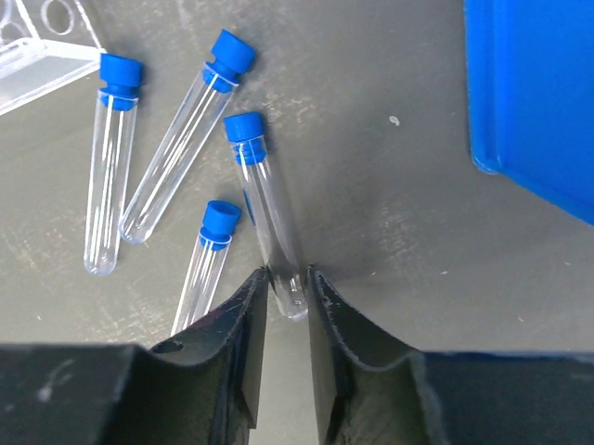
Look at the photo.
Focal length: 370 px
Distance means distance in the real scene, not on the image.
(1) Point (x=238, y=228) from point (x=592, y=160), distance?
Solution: 0.113 metres
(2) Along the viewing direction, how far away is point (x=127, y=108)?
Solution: 0.129 metres
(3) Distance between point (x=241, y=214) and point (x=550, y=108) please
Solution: 0.103 metres
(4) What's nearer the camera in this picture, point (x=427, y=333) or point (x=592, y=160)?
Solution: point (x=592, y=160)
